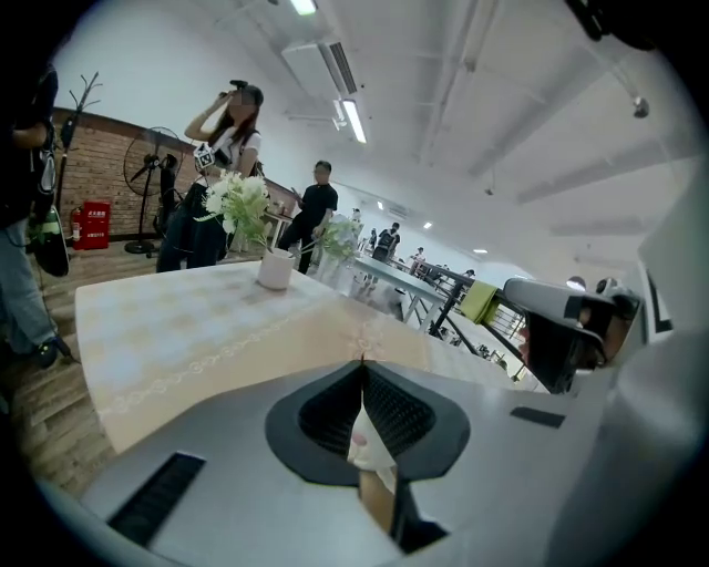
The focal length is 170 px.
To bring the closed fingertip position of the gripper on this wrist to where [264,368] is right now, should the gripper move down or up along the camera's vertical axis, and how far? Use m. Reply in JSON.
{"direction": "down", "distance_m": 0.065}

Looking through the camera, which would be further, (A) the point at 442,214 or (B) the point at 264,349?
(A) the point at 442,214

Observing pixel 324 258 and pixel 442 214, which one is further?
pixel 442 214

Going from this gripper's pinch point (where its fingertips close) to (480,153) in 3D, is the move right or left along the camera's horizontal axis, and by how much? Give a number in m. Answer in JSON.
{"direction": "right", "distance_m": 2.389}

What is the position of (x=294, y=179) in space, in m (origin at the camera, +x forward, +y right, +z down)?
(3.719, -1.600, -2.617)

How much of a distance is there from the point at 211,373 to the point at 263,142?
393.2 centimetres

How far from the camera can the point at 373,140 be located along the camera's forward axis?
334.8cm

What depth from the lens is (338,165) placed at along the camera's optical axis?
4.11 meters

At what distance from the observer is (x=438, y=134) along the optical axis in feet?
7.44

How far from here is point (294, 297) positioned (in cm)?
42.1

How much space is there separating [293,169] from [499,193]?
5150 millimetres

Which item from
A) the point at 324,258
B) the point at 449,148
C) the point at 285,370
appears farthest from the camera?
the point at 449,148

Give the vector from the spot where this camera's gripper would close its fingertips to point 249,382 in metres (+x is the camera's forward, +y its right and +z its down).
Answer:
(0.058, -0.141, 0.071)

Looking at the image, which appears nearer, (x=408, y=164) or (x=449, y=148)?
(x=449, y=148)

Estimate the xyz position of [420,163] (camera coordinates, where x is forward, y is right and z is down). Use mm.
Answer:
(3585, 1615, -3047)

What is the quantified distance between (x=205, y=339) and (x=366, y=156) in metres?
5.10

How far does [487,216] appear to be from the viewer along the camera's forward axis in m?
3.49

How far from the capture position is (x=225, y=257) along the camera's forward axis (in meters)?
2.10

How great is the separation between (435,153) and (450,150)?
395 mm

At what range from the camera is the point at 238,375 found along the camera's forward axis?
0.552 ft

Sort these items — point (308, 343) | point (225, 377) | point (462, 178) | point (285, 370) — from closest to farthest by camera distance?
1. point (225, 377)
2. point (285, 370)
3. point (308, 343)
4. point (462, 178)

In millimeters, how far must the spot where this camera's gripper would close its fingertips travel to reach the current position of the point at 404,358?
304

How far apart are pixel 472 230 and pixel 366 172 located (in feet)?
10.57

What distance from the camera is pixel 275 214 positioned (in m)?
3.49

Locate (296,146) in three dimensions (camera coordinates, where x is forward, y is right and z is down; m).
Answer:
(3.146, -1.419, -3.183)

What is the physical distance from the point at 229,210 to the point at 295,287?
0.26 meters

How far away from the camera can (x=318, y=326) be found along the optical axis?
0.35 m
